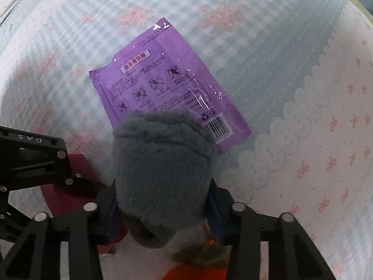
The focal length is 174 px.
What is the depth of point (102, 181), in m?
0.149
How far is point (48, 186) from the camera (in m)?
0.117
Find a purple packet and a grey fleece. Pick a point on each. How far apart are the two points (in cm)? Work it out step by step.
Purple packet: at (162, 80), depth ~ 14.6 cm
Grey fleece: at (162, 171), depth ~ 8.4 cm
Difference across the image ~ 6.2 cm
Depth difference = 14.6 - 8.4 = 6.2 cm
Total distance = sqrt(difference across the image**2 + depth difference**2) = sqrt(6.2**2 + 6.2**2) = 8.8 cm
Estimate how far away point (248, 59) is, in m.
0.130
